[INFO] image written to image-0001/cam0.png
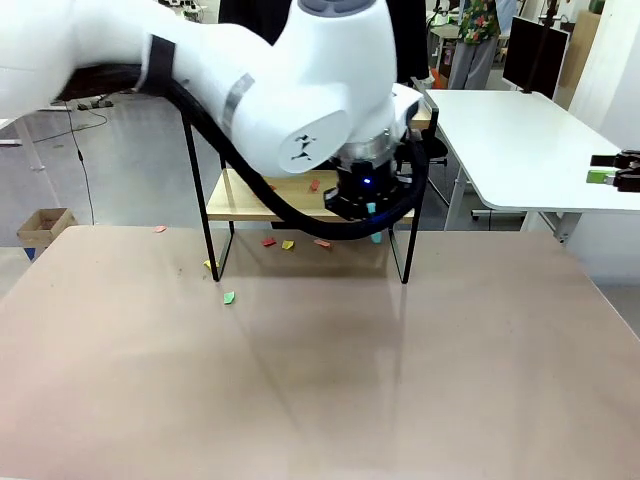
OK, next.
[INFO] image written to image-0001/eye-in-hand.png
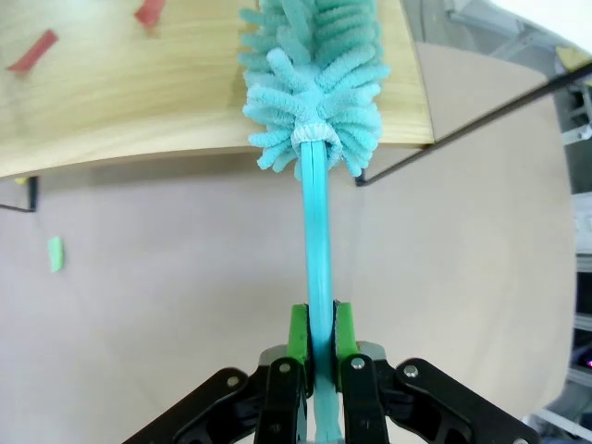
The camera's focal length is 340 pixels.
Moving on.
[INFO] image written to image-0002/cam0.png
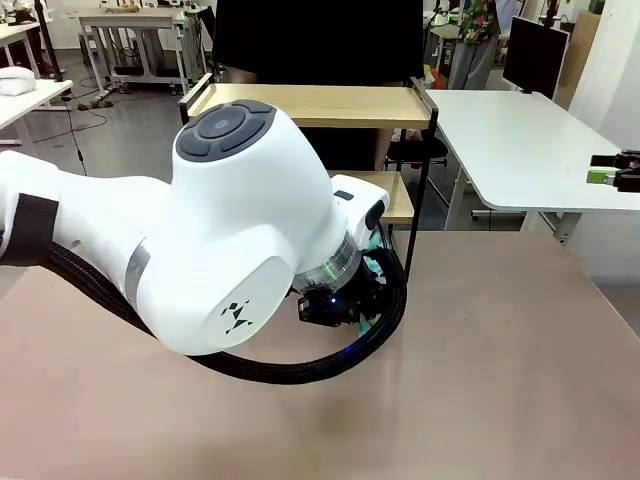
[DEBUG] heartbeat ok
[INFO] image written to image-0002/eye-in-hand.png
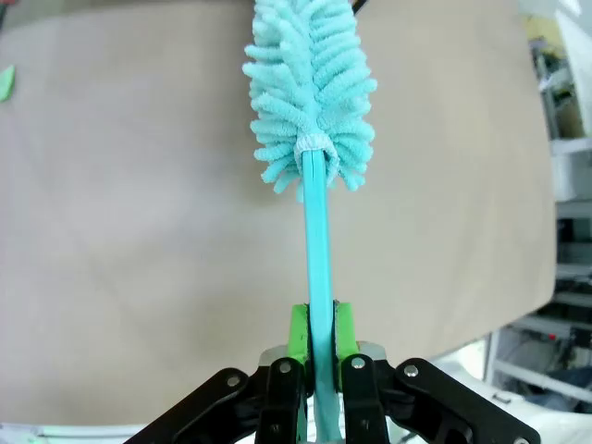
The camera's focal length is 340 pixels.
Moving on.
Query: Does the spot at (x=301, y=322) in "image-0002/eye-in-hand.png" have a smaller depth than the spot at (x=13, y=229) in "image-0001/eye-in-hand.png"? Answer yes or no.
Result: yes
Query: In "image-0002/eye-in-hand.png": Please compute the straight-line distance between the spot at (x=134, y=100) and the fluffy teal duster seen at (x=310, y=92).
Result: 20.3 centimeters
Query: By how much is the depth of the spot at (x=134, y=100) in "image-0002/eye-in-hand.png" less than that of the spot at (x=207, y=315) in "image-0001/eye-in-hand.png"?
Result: 8.3 centimeters
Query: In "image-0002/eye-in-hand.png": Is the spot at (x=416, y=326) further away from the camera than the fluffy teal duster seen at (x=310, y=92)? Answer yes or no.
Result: yes
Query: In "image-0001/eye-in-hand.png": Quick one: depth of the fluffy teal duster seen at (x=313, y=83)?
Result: 13.7 centimeters
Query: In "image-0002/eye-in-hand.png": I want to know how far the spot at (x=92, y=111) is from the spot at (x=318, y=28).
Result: 22.1 centimeters
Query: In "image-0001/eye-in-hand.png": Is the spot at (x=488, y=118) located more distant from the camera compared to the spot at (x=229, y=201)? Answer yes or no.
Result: no
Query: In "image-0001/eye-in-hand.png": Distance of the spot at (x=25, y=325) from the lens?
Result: 30.4 centimeters
